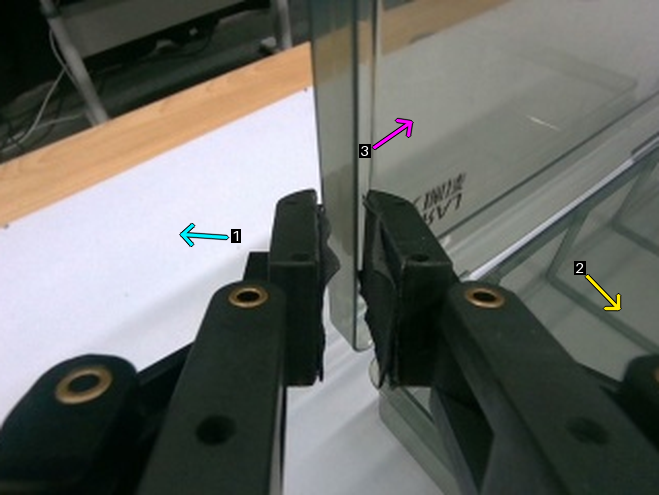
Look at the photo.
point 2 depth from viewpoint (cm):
18.1
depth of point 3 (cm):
11.6
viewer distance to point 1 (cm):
22.0
